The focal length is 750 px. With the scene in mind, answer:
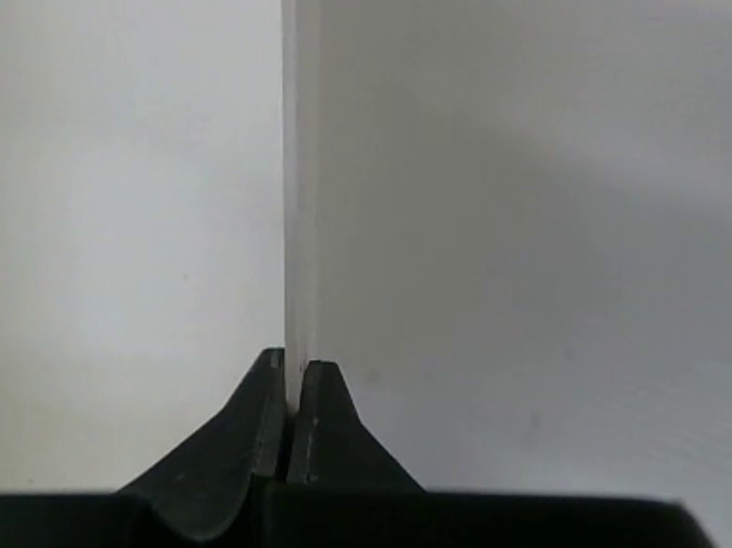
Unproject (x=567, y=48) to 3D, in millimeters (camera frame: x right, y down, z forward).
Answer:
(68, -76, 256)

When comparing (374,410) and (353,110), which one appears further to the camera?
(374,410)

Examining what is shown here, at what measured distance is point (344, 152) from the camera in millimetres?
269

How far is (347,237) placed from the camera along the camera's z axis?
27.6 centimetres

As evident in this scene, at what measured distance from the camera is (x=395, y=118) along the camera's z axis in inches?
10.46

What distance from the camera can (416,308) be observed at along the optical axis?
280 mm

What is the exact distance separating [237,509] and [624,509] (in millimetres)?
45

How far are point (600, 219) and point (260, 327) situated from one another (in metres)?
0.129

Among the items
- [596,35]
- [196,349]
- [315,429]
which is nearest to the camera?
[315,429]

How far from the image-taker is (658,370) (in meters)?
0.279

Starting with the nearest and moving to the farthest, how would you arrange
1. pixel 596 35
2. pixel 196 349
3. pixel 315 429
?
1. pixel 315 429
2. pixel 596 35
3. pixel 196 349

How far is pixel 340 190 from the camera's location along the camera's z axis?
0.892 feet

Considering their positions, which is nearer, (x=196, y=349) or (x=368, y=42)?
(x=368, y=42)

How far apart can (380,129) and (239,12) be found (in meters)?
0.063

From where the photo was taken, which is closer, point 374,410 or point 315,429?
point 315,429

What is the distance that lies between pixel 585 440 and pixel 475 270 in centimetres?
7.9

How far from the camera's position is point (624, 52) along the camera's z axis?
255 mm

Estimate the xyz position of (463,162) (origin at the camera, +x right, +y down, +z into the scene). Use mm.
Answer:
(34, -40, 267)

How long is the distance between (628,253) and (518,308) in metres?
0.043

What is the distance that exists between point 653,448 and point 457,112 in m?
0.146

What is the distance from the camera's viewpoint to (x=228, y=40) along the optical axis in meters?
0.256

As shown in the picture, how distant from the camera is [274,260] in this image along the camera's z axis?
0.900ft

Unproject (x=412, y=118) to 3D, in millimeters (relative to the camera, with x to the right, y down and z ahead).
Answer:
(16, -55, 265)
